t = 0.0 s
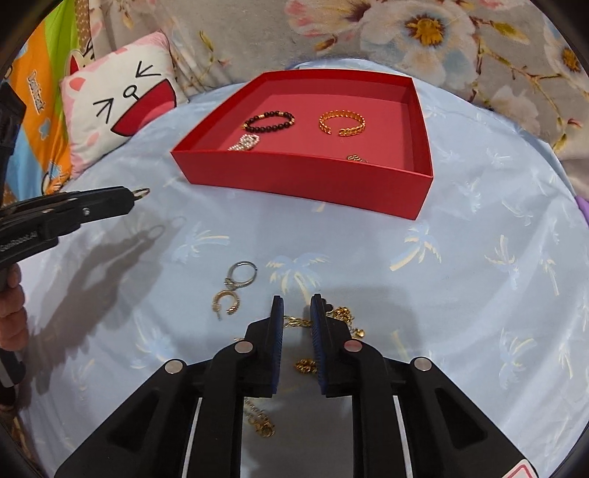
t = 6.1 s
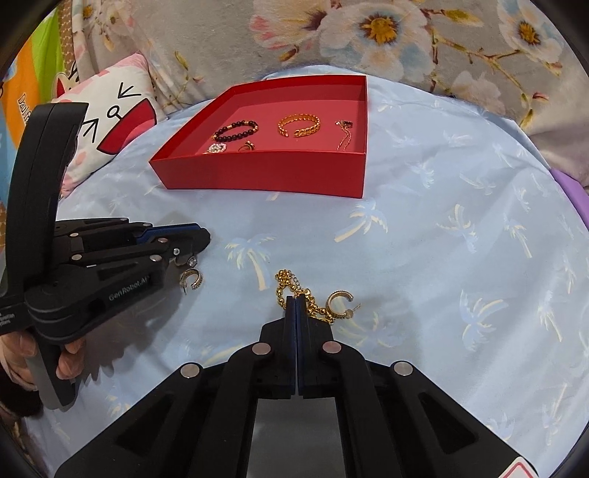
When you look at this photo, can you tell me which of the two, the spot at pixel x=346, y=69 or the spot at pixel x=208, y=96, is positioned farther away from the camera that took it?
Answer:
spot at pixel x=208, y=96
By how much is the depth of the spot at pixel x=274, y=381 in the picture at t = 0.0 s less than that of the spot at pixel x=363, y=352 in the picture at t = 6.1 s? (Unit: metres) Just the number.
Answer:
0.045
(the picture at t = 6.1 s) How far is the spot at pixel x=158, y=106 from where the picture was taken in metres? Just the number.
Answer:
0.471
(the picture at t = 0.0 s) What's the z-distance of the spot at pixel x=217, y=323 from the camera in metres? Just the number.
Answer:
0.134
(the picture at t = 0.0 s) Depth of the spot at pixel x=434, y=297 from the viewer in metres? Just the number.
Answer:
0.128
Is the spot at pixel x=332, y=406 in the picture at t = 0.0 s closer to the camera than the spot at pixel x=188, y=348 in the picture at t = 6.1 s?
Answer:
Yes.
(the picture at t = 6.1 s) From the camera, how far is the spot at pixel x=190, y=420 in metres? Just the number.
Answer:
0.048
